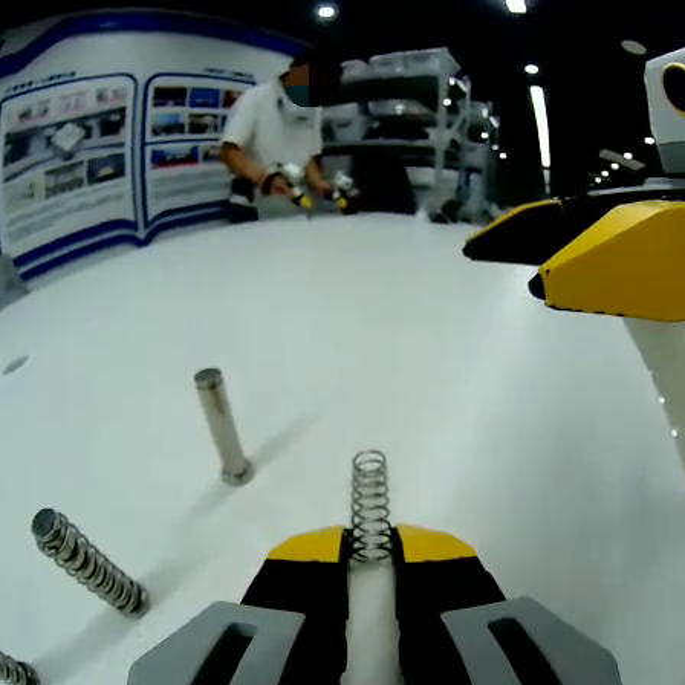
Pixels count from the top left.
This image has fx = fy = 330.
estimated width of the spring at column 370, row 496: 17 millimeters
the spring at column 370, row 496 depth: 141 millimeters
